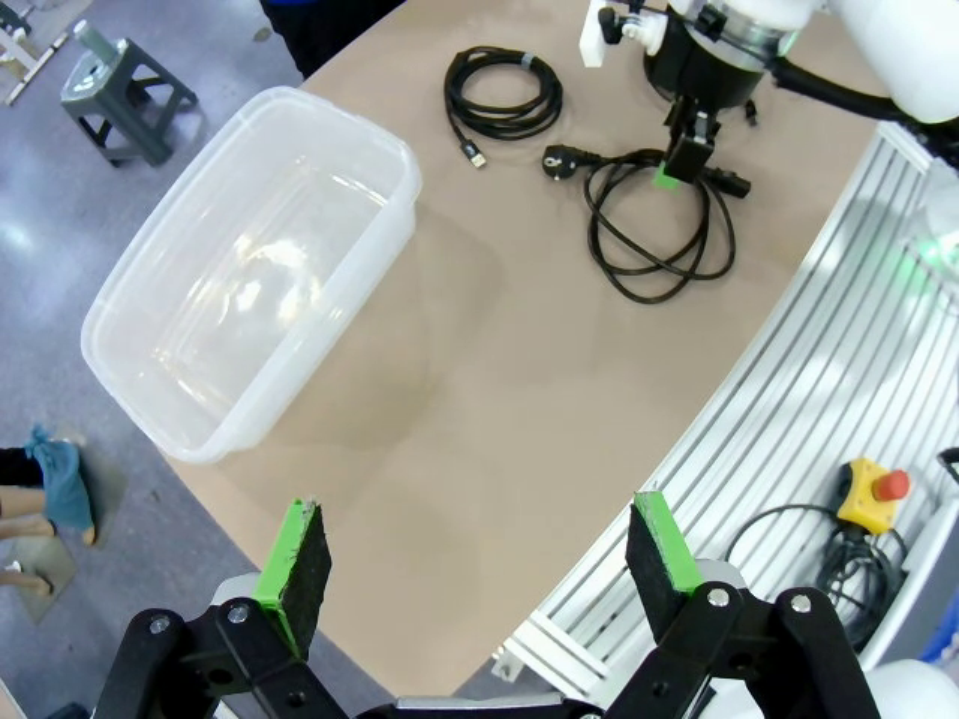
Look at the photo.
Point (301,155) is 0.9 inches above the table.
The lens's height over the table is 19.7 inches.
